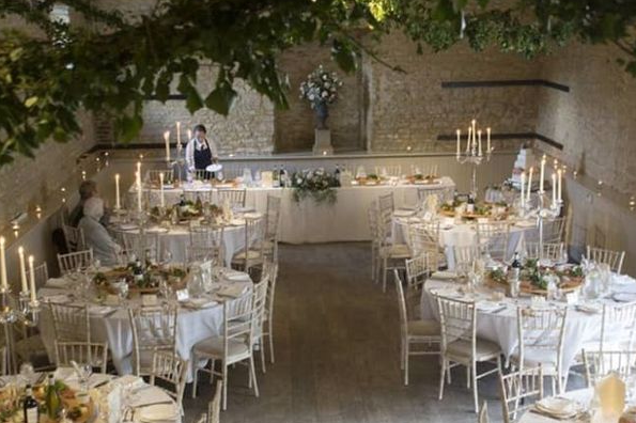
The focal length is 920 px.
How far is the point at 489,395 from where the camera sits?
838 cm

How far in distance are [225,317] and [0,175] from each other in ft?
14.0

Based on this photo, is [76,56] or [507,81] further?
[507,81]

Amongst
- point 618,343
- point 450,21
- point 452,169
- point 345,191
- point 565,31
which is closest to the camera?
point 450,21

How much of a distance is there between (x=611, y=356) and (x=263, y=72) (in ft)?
15.0

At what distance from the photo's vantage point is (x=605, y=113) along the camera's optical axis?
42.8 ft

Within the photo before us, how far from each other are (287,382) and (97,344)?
6.99 ft

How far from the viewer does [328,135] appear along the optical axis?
17141mm

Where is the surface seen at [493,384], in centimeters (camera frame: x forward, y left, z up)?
(867, -166, -164)

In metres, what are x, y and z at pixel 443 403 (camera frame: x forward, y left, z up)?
(8.23, -1.13, -1.73)

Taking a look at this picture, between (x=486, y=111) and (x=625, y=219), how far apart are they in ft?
18.3

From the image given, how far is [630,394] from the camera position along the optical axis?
19.6 feet

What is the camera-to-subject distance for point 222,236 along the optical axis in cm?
1135

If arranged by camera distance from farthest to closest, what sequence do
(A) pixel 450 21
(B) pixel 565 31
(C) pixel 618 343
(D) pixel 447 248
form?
(D) pixel 447 248 → (C) pixel 618 343 → (B) pixel 565 31 → (A) pixel 450 21

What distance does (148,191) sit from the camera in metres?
13.7

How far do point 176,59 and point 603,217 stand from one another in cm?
1009

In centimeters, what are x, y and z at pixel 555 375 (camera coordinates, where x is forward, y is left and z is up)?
(759, -198, -137)

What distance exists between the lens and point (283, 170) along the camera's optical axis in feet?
49.0

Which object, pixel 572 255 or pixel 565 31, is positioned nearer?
pixel 565 31

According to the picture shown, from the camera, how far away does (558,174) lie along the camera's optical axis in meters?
12.5

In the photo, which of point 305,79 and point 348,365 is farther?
point 305,79

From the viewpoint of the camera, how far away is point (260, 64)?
3225 mm

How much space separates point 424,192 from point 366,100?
411cm
